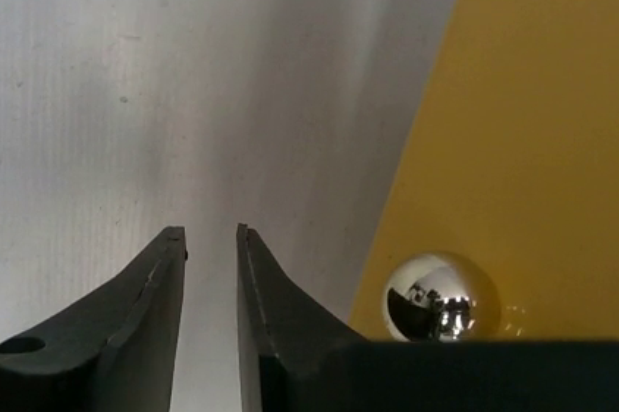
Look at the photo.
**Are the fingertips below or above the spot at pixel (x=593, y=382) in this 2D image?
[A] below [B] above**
B

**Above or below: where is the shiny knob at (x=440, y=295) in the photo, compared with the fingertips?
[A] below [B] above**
A

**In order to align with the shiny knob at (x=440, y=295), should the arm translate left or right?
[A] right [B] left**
A

